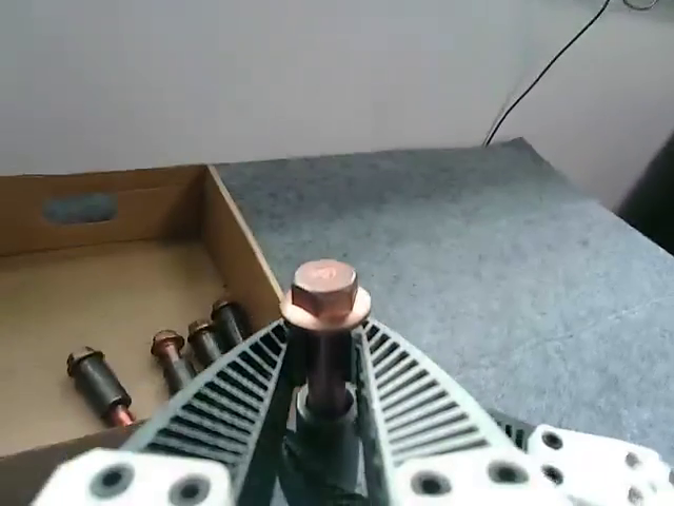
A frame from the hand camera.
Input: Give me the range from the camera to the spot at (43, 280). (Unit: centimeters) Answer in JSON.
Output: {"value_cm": 30.2}
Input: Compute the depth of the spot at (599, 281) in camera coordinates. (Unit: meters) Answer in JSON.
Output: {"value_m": 0.479}
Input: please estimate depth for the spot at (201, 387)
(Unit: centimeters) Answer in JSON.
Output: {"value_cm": 9.4}
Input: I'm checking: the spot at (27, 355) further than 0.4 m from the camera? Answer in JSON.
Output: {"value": false}
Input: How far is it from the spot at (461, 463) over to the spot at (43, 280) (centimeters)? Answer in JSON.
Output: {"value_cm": 30.4}
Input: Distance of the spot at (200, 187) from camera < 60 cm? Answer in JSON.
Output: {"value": true}
